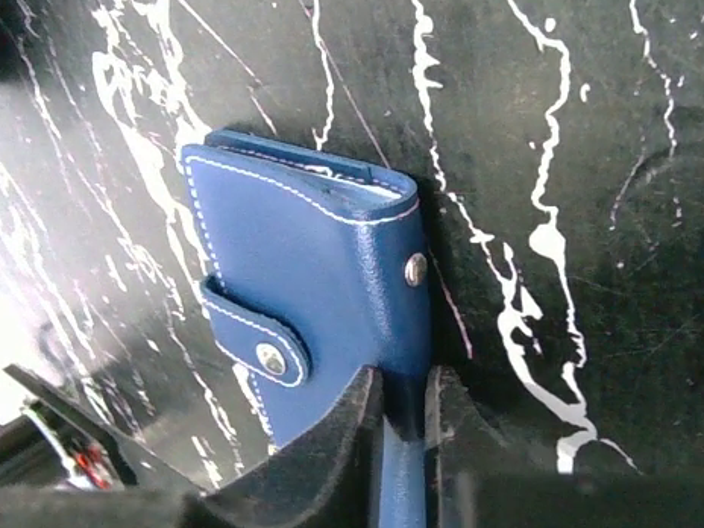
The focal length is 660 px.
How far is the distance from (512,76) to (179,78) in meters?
0.101

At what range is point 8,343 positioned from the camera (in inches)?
21.37

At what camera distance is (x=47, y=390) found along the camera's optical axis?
53.8 cm

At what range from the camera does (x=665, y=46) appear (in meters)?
0.084

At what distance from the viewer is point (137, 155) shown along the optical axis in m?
0.216

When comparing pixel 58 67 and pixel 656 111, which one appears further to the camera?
pixel 58 67

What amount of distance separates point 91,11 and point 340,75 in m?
0.096

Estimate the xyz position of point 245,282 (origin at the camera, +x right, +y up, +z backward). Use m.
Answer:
(-0.026, -0.005, -0.171)

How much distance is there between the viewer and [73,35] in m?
0.208

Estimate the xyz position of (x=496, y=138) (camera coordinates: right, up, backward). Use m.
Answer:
(0.025, 0.021, -0.112)

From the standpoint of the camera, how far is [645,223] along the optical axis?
9.7 centimetres

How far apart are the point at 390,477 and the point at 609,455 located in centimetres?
5.0

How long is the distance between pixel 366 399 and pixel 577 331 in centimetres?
4.1

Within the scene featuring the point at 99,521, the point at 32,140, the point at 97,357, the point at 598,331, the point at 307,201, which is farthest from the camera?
the point at 97,357

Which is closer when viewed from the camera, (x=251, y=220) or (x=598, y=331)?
(x=598, y=331)

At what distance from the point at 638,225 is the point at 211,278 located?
12.1 centimetres

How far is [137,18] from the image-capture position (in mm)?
178

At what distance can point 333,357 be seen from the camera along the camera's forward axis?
0.509 ft

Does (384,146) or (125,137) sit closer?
(384,146)

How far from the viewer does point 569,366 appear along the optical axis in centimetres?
12.3

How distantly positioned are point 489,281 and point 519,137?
32 millimetres

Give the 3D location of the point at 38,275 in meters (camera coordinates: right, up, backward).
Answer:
(-0.163, -0.007, -0.371)

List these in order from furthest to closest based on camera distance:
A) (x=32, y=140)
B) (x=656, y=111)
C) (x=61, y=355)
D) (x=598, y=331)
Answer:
(x=61, y=355) > (x=32, y=140) > (x=598, y=331) > (x=656, y=111)
